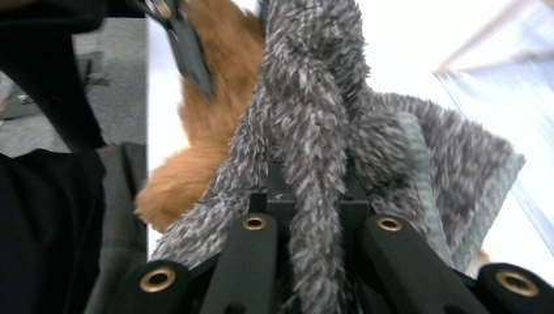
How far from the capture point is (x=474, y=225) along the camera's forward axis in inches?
3.81

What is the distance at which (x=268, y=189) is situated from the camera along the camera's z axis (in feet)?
0.271

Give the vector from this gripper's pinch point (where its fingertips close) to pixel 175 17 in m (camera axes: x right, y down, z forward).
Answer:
(-0.061, -0.079, 0.034)

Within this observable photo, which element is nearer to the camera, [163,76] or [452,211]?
[452,211]

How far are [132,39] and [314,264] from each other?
1.599m

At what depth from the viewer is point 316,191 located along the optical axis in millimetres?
78

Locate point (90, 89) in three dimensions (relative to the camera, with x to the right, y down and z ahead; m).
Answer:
(-0.796, -0.288, 1.206)

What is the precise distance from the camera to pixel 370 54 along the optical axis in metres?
0.322

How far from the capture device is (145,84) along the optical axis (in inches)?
48.04

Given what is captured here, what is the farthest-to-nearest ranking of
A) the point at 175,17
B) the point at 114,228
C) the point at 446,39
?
the point at 446,39
the point at 114,228
the point at 175,17

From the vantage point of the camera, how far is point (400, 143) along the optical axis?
0.299 feet

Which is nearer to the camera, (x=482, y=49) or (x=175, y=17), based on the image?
(x=175, y=17)

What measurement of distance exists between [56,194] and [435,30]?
472 millimetres

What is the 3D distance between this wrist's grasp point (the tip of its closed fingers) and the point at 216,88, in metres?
0.080

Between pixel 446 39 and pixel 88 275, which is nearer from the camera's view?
pixel 88 275

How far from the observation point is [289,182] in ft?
0.278

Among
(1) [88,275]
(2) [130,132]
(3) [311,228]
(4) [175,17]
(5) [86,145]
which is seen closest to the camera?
(3) [311,228]

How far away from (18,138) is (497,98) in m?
1.427

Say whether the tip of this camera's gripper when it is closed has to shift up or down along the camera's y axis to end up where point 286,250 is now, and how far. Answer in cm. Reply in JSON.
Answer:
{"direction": "down", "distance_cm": 1.8}

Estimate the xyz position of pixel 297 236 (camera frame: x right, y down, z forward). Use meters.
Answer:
(0.005, 0.021, 0.075)

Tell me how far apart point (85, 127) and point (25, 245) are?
0.261 metres

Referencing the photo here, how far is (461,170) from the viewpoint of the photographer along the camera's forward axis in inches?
3.74

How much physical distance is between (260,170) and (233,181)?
0.038ft

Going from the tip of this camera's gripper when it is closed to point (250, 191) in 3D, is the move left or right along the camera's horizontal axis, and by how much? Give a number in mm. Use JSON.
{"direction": "left", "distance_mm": 18}

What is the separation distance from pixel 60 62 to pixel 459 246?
1.510 ft

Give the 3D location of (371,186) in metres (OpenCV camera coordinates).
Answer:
(0.032, 0.010, 0.095)

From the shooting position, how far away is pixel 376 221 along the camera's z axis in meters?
0.072
